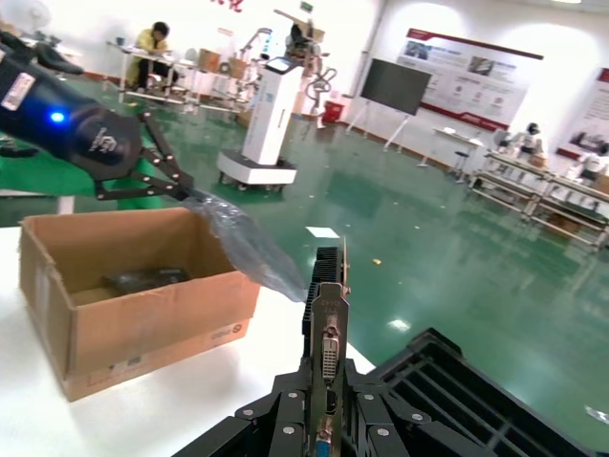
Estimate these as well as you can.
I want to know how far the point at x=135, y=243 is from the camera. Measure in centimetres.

73.1

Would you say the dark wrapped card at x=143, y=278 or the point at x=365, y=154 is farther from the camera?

point at x=365, y=154

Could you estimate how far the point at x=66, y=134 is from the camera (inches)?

14.4

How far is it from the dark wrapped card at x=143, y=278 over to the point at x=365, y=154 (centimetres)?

604.3

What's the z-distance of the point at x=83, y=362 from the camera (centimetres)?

49.2

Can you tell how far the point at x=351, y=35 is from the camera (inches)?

290.3

